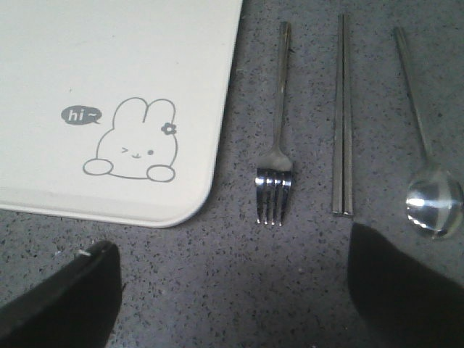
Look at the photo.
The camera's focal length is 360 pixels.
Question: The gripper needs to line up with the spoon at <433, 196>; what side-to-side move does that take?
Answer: 134 mm right to line up with the spoon at <433, 196>.

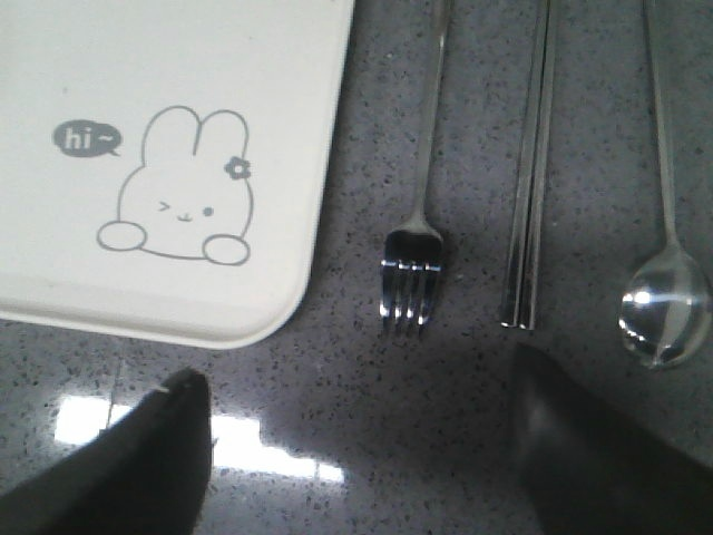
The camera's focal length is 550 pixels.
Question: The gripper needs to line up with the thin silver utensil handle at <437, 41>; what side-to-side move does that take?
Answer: 35 mm right to line up with the thin silver utensil handle at <437, 41>.

